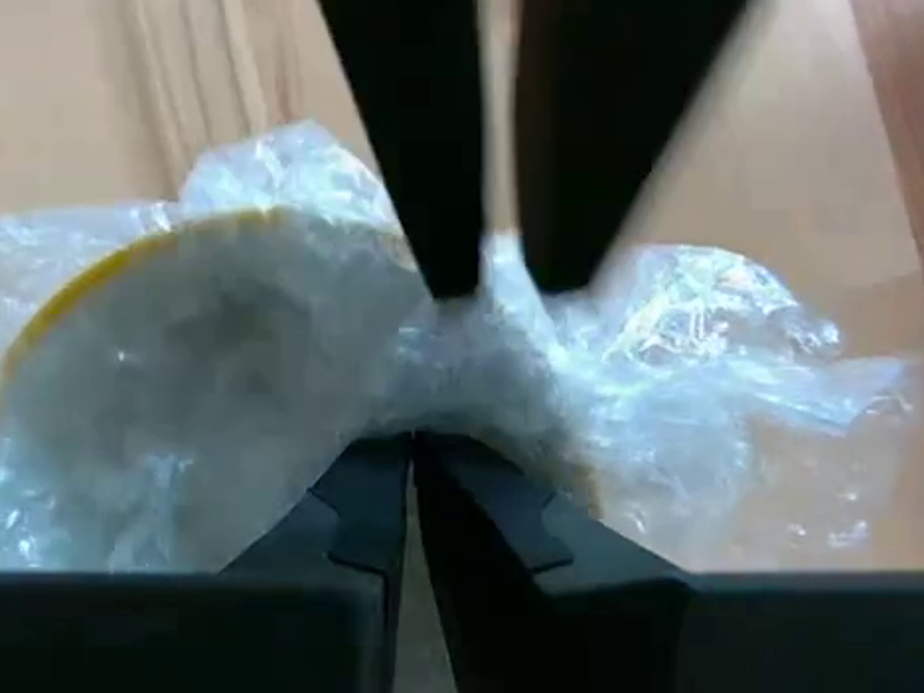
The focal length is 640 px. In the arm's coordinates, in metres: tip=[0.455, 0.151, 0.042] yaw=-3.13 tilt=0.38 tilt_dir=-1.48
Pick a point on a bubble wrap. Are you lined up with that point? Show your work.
Bubble wrap: pixel (342, 370)
Going straight down, the gripper lands at: (416, 418)
Gap right in the image: about -0.014 m
Gap up in the image: about 0.013 m
Image right, in the arm's axes = (cos(yaw), sin(yaw)) = (cos(-3.13), sin(-3.13)) = (-1.000, -0.012)
Image up, in the arm's axes = (-sin(yaw), cos(yaw)) = (0.012, -1.000)
Move = gap right * image right + gap up * image up = -0.014 * (-1.000, -0.012) + 0.013 * (0.012, -1.000) = (0.014, -0.013) m
Goal = tip + move = (0.455, 0.151) + (0.014, -0.013) = (0.469, 0.138) m
Distance to move = sqrt(0.014^2 + (-0.013)^2) = 0.019 m
Lined up (within 0.02 m)? 0.019 < 0.02, so yes
